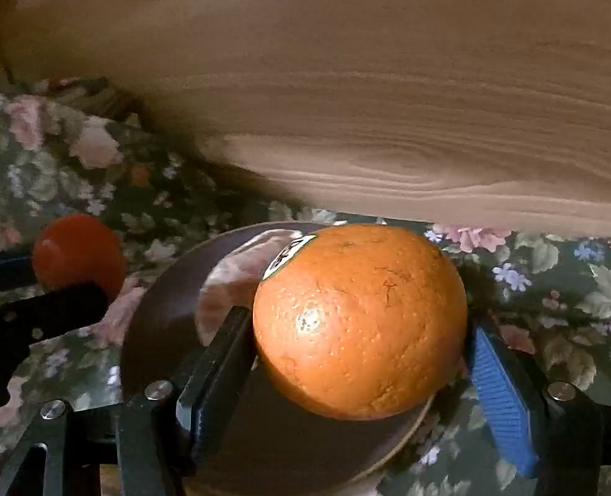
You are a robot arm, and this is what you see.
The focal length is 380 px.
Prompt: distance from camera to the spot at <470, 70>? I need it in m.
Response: Around 0.204 m.

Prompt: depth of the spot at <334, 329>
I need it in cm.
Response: Around 9.4 cm.

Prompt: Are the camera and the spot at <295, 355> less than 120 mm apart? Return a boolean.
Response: True

